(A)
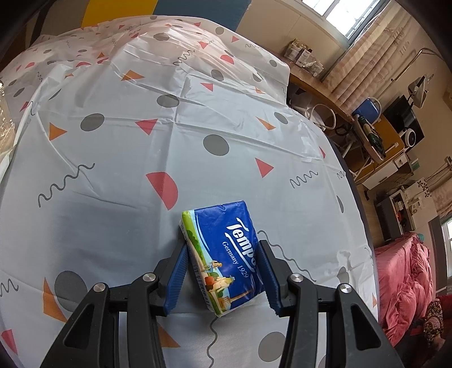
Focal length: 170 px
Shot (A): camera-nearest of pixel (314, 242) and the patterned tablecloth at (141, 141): The patterned tablecloth at (141, 141)
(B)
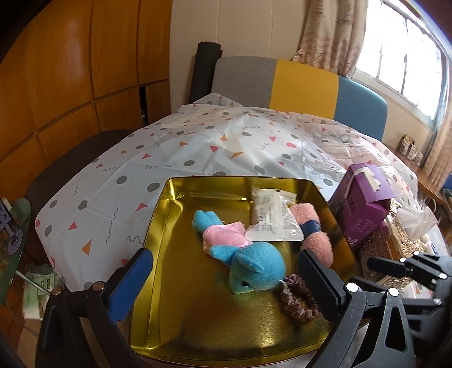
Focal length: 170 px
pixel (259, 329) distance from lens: 17 cm
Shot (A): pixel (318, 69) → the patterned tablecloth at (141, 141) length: 127 cm
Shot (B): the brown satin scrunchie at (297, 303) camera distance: 18 cm
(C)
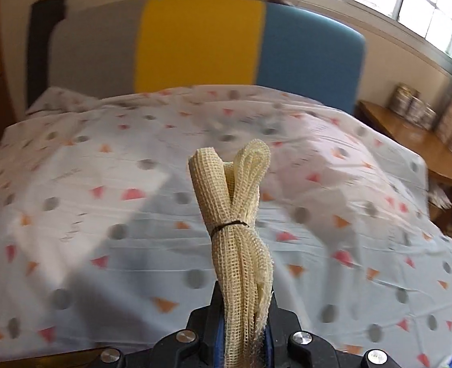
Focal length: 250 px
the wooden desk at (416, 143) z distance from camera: 80 cm
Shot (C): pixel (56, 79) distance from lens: 70 cm
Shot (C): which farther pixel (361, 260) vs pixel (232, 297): Pixel (361, 260)
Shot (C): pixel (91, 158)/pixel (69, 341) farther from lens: Pixel (91, 158)
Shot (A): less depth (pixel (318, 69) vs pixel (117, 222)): Pixel (117, 222)
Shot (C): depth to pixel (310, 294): 31 cm
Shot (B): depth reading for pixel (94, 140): 61 cm
